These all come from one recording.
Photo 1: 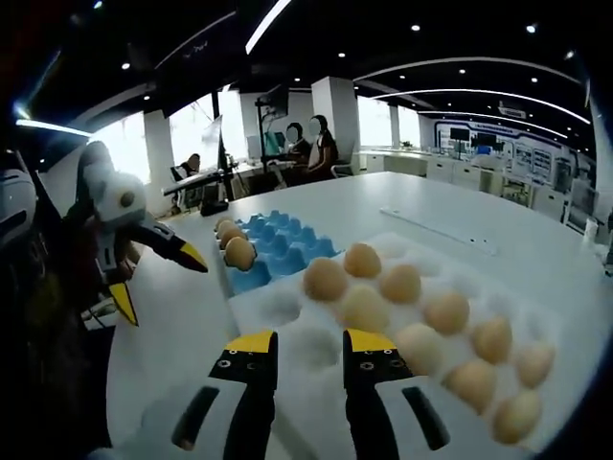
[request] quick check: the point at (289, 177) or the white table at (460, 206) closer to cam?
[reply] white table at (460, 206)
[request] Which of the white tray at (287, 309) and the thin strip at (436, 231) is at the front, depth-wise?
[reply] white tray
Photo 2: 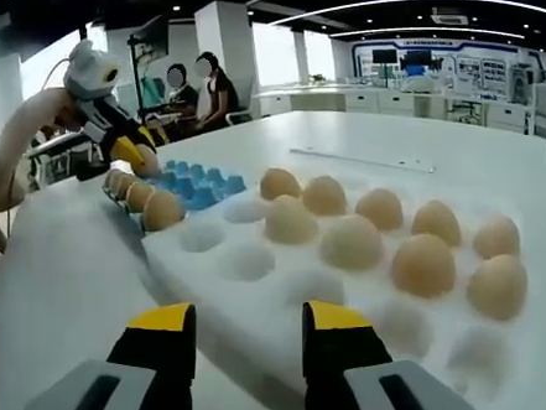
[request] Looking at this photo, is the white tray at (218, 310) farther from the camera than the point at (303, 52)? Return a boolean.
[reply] false
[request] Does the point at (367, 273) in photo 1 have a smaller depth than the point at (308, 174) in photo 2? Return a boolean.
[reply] true
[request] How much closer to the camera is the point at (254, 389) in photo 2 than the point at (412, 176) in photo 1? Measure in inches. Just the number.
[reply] 32.7
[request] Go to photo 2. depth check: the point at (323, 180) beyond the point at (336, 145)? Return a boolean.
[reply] false
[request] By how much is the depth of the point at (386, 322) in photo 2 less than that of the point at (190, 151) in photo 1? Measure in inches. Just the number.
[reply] 134.0
